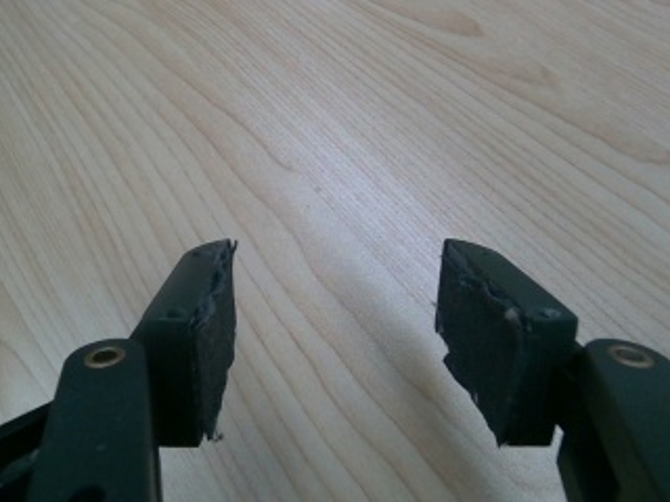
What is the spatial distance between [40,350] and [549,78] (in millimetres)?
212

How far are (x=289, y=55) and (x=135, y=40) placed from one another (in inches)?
3.18

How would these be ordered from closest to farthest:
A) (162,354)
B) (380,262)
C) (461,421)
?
(162,354) < (461,421) < (380,262)

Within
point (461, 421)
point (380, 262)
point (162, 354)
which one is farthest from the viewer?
point (380, 262)

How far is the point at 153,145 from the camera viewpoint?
186 millimetres

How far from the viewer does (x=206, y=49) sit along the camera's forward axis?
0.665 ft

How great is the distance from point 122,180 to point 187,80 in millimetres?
54

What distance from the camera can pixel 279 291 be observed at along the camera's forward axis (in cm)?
15.5

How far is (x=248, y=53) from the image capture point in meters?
0.198

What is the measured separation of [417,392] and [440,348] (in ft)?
0.049

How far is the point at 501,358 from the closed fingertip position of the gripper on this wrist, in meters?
0.046

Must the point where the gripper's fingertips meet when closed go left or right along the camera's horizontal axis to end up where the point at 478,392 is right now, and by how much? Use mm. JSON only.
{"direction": "right", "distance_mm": 26}

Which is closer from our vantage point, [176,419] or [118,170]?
[176,419]

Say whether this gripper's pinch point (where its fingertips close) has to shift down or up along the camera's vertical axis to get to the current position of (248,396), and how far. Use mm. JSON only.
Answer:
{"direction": "down", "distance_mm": 40}

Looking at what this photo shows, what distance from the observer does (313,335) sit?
14.8cm

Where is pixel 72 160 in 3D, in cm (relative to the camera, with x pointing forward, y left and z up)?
(19.0, 11.5, 4.0)

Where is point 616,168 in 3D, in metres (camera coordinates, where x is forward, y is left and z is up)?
(0.156, -0.092, 0.027)

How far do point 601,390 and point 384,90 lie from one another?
144mm

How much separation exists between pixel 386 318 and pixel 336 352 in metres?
0.019

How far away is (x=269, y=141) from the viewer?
0.179m

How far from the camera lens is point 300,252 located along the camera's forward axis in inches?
6.28

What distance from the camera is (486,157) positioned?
0.537 feet

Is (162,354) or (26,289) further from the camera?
(26,289)

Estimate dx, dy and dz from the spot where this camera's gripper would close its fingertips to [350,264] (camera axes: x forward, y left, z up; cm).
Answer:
(4.3, -0.5, 0.2)

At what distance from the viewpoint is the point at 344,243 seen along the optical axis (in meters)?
0.159

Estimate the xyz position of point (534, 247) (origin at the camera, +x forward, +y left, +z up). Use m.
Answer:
(0.150, -0.063, 0.001)

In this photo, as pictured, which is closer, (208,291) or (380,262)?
(208,291)
